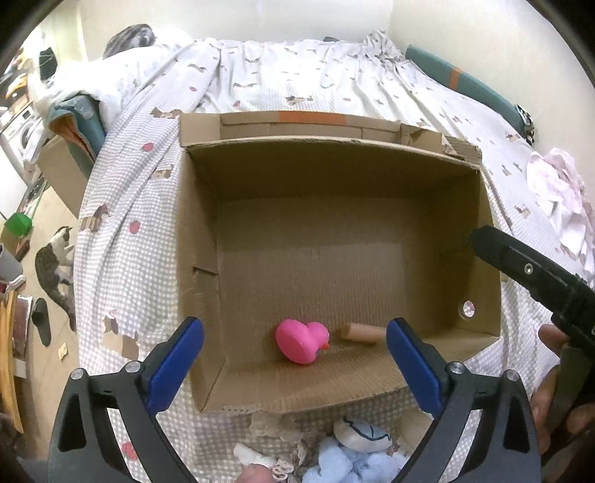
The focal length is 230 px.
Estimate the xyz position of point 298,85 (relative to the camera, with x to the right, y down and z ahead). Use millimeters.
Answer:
(8, -479, 528)

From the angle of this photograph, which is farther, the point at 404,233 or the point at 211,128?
the point at 404,233

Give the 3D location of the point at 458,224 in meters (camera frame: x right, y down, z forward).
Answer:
(0.192, -0.033, 0.218)

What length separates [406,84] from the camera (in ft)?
2.166

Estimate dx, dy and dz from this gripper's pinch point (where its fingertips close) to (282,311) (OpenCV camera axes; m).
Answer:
(-0.012, 0.025, 0.095)

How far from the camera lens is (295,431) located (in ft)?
0.509

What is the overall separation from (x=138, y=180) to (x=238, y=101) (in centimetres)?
33.7

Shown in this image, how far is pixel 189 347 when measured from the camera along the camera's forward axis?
0.298 feet

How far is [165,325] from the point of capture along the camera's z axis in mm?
217

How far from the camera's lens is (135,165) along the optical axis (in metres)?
0.312

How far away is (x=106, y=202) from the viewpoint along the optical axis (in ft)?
0.917

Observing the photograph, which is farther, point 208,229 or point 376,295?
point 376,295

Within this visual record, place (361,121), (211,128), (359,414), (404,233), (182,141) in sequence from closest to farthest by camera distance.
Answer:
(182,141) < (359,414) < (211,128) < (404,233) < (361,121)

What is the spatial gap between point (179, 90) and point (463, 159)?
62.1 centimetres

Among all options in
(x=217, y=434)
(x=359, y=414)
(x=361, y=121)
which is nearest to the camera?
(x=217, y=434)

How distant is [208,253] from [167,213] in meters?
0.153

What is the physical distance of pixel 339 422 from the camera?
0.162m

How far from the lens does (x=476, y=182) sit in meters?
0.180

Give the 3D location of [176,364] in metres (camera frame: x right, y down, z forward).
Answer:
(-0.049, 0.046, 0.077)

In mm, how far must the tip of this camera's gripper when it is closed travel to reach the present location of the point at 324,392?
70

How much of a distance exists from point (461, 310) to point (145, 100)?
0.711m

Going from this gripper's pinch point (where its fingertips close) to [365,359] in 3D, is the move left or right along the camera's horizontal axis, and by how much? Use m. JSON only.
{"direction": "right", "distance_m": 0.068}

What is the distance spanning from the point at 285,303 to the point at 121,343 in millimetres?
198

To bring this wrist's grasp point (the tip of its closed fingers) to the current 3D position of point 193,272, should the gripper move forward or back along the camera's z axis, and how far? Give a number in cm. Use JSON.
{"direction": "forward", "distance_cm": 2.1}

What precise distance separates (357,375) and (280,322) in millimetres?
93

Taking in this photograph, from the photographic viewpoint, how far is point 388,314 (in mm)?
237

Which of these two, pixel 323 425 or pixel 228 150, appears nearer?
pixel 228 150
